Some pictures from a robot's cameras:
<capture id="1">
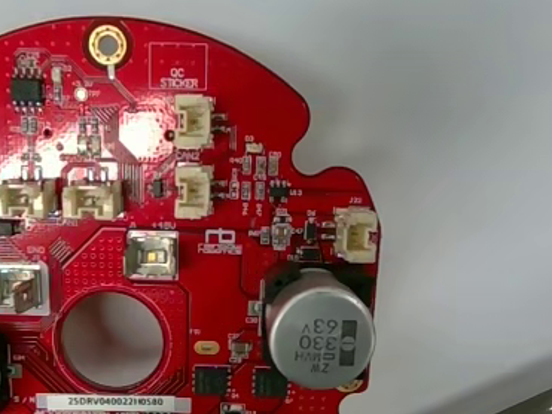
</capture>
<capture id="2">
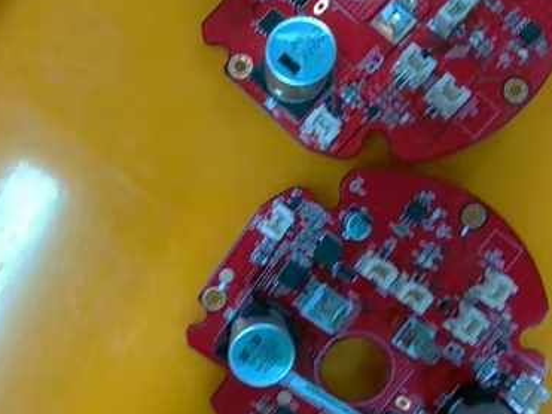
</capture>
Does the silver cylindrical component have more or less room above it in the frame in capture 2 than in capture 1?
less
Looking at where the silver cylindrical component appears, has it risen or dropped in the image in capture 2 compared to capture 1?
risen
